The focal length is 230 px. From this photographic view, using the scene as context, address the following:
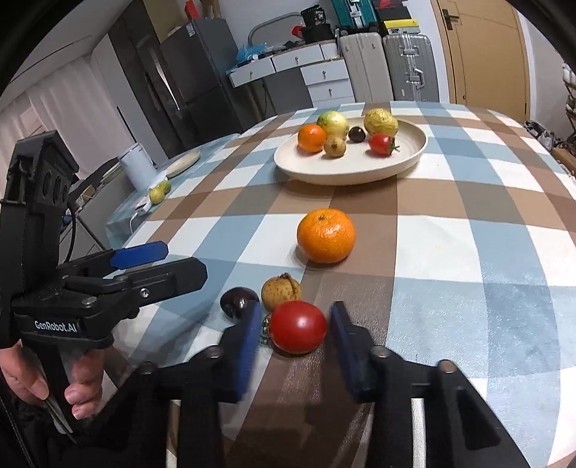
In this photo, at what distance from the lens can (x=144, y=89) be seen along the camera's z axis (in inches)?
77.65

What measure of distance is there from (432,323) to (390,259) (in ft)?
0.186

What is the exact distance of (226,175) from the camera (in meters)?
0.373

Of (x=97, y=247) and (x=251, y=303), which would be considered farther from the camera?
(x=97, y=247)

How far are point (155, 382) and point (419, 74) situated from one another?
6.120ft

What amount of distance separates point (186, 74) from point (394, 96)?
1871 millimetres

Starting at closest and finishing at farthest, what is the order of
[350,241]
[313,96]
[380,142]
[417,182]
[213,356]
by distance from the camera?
[213,356] < [350,241] < [417,182] < [380,142] < [313,96]

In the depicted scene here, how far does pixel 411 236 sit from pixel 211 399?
0.168 metres

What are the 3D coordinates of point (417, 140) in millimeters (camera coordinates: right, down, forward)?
(164, -124, 245)

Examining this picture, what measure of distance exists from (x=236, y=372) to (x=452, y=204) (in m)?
0.211

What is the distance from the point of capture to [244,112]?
1991 mm

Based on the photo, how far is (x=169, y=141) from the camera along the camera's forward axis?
2512 millimetres

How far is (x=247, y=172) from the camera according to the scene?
0.351 meters

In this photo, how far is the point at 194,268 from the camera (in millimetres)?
123

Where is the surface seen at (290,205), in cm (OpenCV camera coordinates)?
(0.3, -3.0, 24.2)

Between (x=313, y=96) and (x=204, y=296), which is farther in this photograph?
(x=313, y=96)

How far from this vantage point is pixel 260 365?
125 millimetres

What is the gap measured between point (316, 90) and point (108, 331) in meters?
1.925

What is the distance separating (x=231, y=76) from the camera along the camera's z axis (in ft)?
5.325

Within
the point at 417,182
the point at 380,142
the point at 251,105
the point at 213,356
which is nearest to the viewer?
the point at 213,356

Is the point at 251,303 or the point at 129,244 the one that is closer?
the point at 251,303

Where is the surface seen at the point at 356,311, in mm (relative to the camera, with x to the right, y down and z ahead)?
(43, 48, 133)

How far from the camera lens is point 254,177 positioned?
0.327 meters
